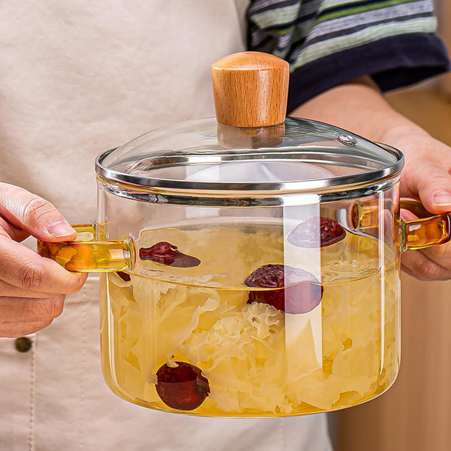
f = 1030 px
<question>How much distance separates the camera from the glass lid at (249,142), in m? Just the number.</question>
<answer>0.591</answer>
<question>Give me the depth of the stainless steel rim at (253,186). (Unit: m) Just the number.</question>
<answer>0.546</answer>
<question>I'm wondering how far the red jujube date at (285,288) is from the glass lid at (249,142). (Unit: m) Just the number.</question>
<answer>0.088</answer>
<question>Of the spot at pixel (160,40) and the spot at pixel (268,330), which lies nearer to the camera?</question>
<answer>spot at pixel (268,330)</answer>
